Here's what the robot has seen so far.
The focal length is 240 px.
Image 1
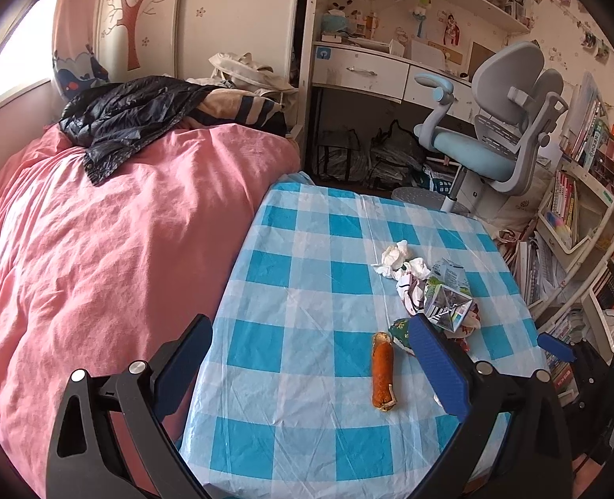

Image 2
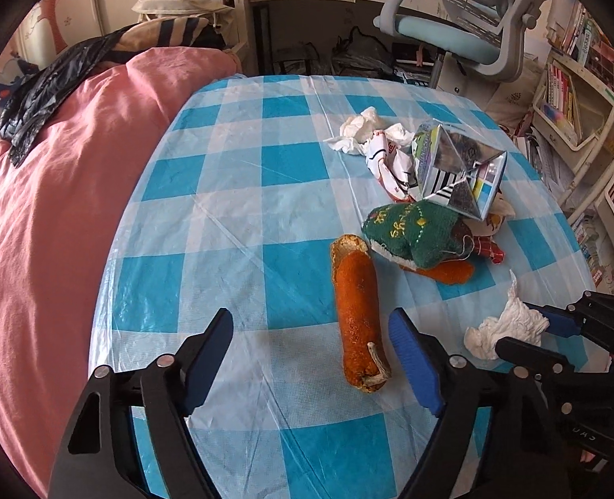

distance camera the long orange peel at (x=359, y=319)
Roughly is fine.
I'd estimate 118 millimeters.
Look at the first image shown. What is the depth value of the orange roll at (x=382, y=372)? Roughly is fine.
About 217 millimeters.
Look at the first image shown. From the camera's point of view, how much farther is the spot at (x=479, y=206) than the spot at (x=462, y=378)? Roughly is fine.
The gap is 864 millimeters.
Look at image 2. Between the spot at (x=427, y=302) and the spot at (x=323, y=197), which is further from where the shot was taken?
My answer is the spot at (x=323, y=197).
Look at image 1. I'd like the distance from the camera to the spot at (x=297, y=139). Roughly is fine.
Estimated at 843 millimeters.
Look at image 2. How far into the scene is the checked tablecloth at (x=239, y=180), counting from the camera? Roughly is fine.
I'd estimate 190 millimeters.
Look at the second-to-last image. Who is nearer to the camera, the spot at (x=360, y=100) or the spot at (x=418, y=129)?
the spot at (x=418, y=129)
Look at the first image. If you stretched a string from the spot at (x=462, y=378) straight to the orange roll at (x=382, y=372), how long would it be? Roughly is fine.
Somewhere around 177 millimeters.
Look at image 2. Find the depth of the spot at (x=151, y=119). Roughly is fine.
Depth: 238 millimeters.
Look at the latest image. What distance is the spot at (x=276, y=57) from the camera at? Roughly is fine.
1014 millimeters or so.
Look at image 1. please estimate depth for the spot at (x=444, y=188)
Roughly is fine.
The spot at (x=444, y=188) sits about 1257 millimeters away.
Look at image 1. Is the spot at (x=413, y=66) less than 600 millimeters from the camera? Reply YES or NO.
NO.
